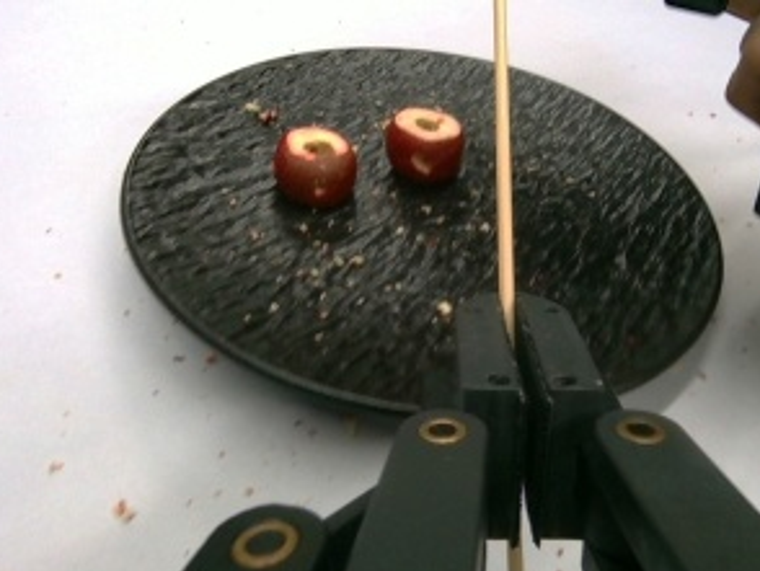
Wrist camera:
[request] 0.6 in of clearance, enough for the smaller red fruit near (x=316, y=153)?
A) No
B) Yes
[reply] A
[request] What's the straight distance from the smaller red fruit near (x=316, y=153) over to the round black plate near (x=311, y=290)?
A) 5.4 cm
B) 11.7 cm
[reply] A
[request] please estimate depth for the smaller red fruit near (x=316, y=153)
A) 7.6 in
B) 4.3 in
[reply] A
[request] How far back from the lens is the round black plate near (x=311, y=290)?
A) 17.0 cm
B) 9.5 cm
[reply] A
